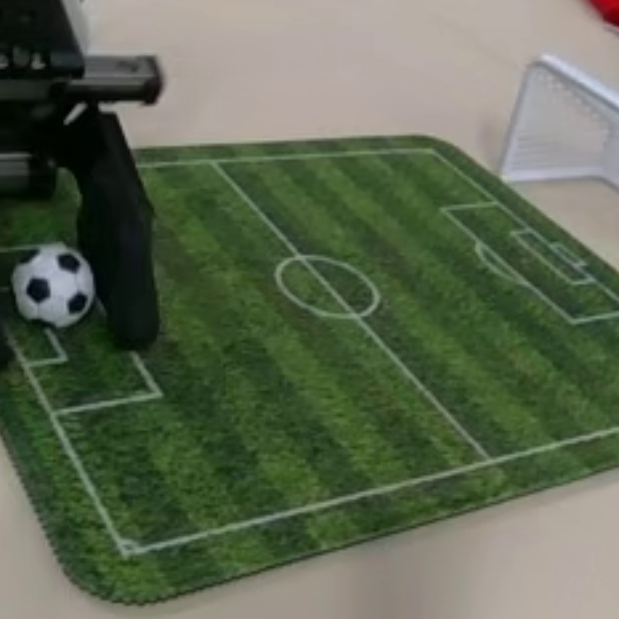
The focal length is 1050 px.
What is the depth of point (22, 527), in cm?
23.9
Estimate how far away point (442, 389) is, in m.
0.317
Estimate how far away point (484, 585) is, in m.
0.254
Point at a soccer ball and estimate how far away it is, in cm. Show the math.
Pixel: (54, 277)
Endpoints: (45, 245), (62, 328)
Apparent size = √((62 − 45)² + (328 − 245)²) = 85 px
Real size ≈ 2.4 cm
Depth = focal length × real size / apparent size = 1050 × 2.4 / 85 = 29.6 cm
